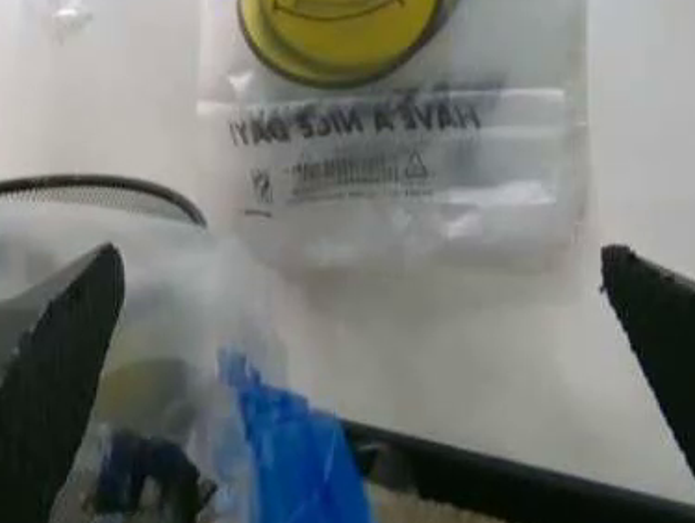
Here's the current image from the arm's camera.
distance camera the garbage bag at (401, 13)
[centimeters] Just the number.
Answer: 44.5
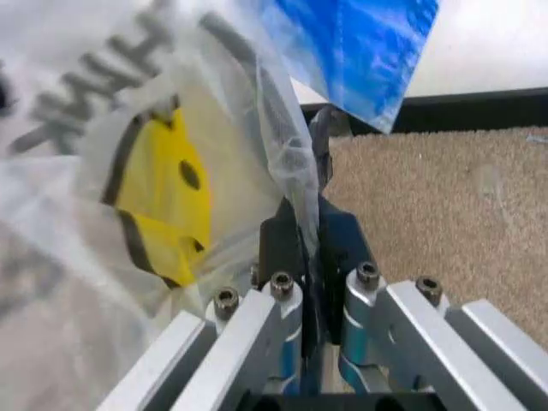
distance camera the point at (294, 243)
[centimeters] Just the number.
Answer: 10.5
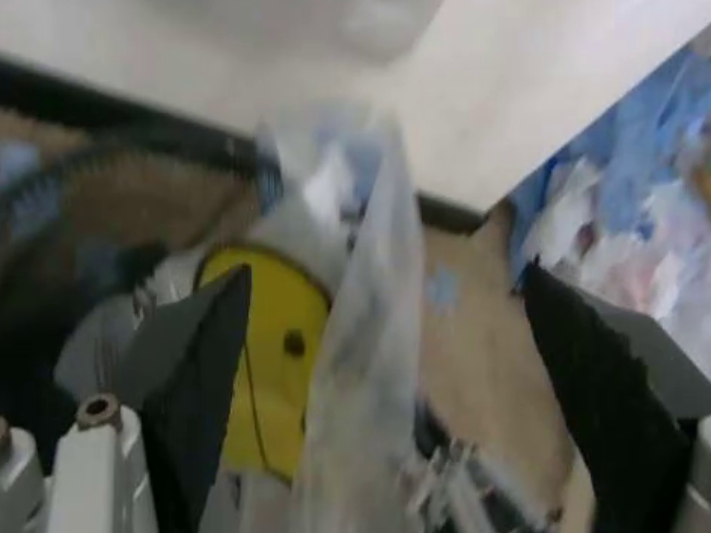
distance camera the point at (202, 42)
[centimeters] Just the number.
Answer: 47.6
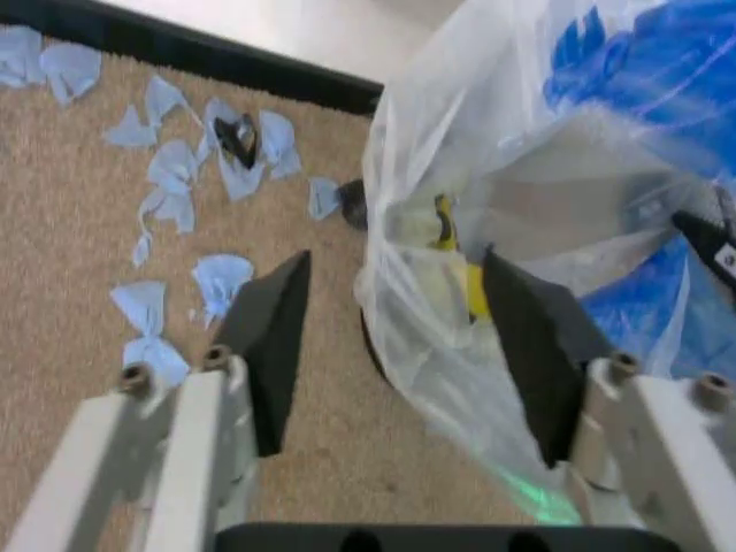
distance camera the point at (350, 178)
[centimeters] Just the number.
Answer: 53.0
